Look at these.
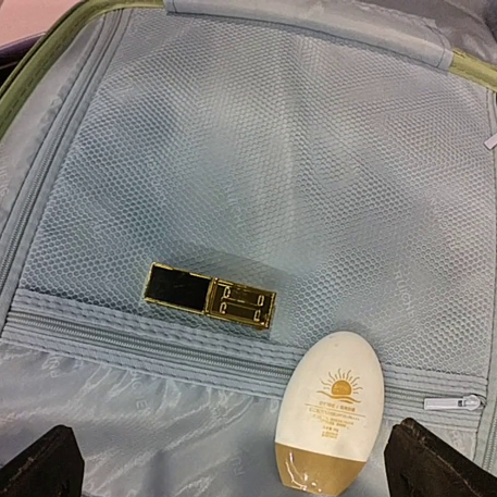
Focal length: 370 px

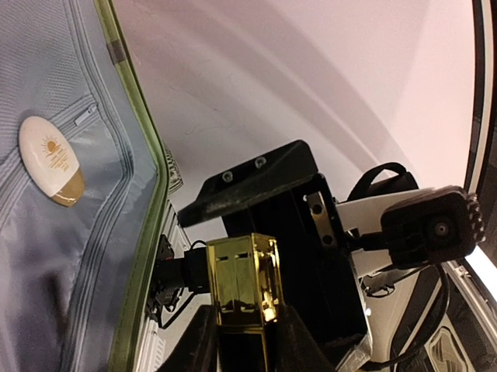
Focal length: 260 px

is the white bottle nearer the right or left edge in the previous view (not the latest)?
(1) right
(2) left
1
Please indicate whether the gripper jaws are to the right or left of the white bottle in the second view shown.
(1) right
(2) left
1
